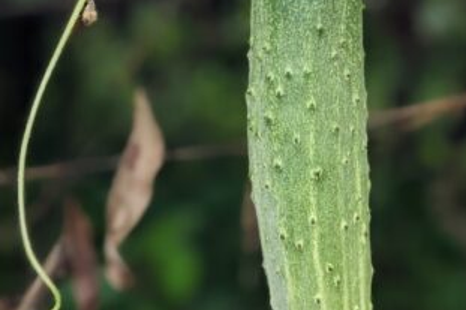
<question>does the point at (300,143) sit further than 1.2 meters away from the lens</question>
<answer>no</answer>
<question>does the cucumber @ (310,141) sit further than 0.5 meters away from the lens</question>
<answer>yes</answer>
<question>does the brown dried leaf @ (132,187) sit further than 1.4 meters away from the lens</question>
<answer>no</answer>
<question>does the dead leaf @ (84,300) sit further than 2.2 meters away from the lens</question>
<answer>no</answer>
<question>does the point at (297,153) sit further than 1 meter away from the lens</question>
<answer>no</answer>
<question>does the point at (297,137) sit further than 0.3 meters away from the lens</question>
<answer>yes</answer>
